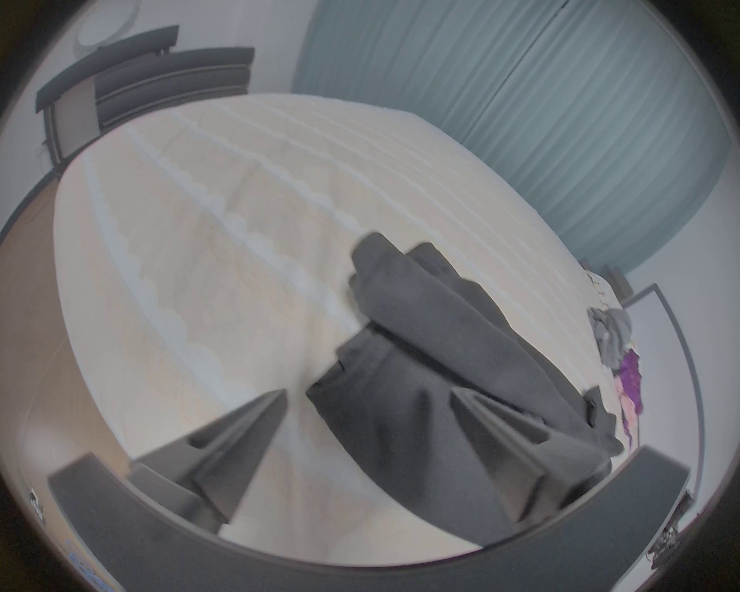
| the surface at (369,190) / the surface at (454,163) distance | 43.2 cm |
| depth of the surface at (412,202) | 23.7 cm |
| the surface at (357,206) depth value | 18.8 cm |
| the surface at (351,453) to the surface at (357,206) straight line | 19.9 cm |
| the surface at (454,163) depth estimate | 47.0 cm |
| the surface at (365,461) to the surface at (412,202) straight line | 26.2 cm |
